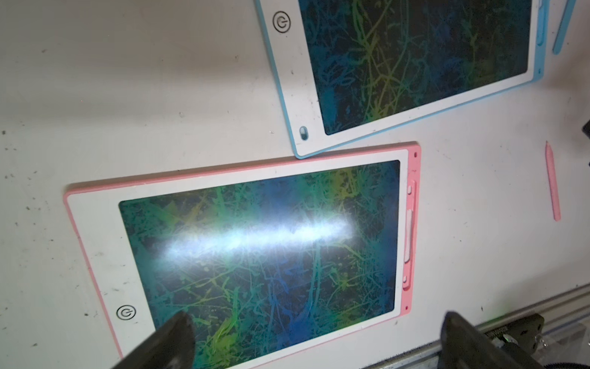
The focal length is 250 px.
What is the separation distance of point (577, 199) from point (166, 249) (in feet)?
1.736

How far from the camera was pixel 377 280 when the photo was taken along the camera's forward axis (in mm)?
270

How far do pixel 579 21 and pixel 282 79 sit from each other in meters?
0.345

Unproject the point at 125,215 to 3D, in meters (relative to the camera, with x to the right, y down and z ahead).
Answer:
(-0.122, 0.021, 0.194)

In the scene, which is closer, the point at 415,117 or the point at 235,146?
the point at 235,146

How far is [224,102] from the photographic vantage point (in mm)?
193

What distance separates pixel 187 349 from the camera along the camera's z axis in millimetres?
96

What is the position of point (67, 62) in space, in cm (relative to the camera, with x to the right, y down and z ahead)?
(-13.8, -7.0, 16.6)

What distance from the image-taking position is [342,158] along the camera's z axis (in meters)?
0.224

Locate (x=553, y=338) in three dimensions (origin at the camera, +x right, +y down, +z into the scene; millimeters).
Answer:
(459, 256, 406)

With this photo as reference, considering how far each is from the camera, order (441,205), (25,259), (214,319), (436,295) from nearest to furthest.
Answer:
(25,259), (214,319), (441,205), (436,295)

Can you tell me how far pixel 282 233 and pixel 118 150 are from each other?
13.4 cm

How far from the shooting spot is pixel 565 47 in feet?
0.840

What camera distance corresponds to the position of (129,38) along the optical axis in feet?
0.558

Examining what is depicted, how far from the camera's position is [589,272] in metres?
0.390

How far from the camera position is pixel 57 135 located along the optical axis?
0.174 metres

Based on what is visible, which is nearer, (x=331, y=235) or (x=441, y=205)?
(x=331, y=235)

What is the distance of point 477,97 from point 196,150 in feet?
0.895

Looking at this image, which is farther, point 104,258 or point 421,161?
point 421,161

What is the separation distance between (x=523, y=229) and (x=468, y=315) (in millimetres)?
134

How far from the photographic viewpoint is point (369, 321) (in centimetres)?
28.3

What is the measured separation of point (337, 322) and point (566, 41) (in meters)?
0.390

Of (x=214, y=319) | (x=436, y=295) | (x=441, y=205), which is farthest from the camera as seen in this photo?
(x=436, y=295)
